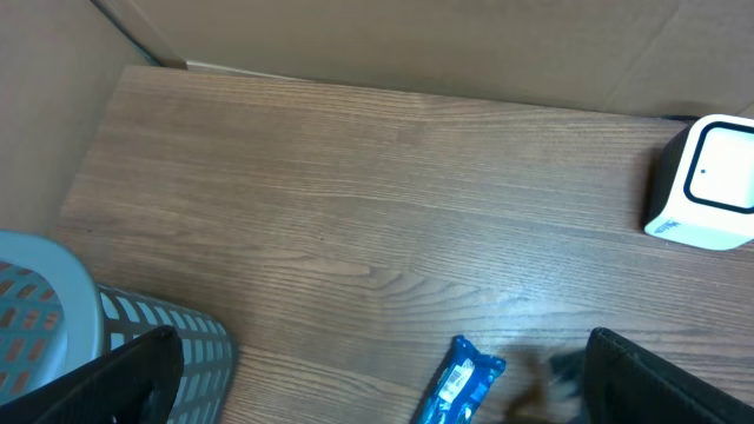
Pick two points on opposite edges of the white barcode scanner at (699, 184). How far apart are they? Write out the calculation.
Actual size ≈ 13.9 cm
Endpoints: (699, 120), (699, 246)
Apparent size = 246 - 120 = 126 px
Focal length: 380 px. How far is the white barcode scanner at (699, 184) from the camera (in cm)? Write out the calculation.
Distance from the camera = focal length · actual size / apparent size = 380 · 13.9 / 126 = 41.9 cm
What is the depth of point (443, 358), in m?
0.436
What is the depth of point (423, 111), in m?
0.538
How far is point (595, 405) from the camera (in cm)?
8.5
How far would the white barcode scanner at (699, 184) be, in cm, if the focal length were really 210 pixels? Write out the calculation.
Distance from the camera = focal length · actual size / apparent size = 210 · 13.9 / 126 = 23.2 cm
